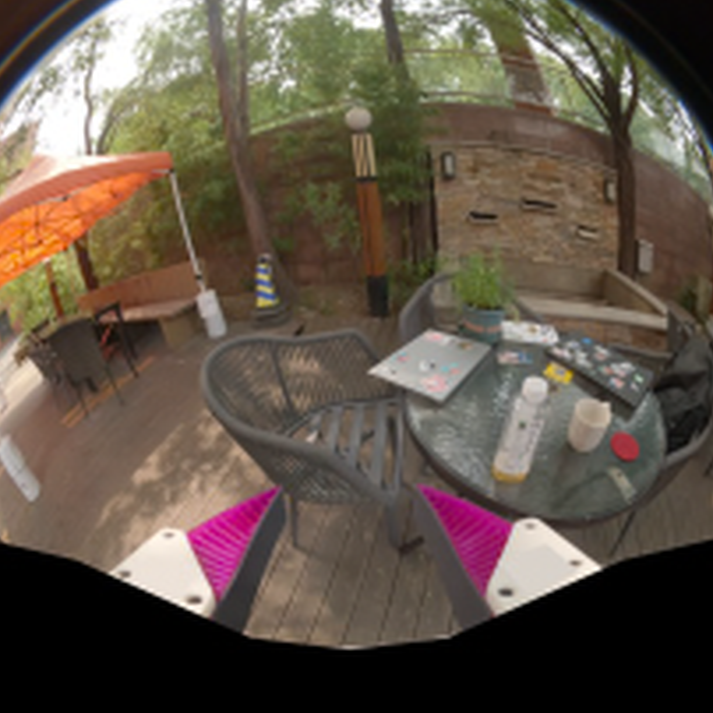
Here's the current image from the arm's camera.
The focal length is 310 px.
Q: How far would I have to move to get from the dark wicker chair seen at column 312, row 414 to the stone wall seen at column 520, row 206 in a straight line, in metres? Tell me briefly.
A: Somewhere around 3.48 meters.
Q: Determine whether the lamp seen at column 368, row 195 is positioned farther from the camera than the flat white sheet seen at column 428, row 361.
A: yes
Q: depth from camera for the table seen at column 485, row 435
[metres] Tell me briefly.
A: 0.61 meters, roughly.
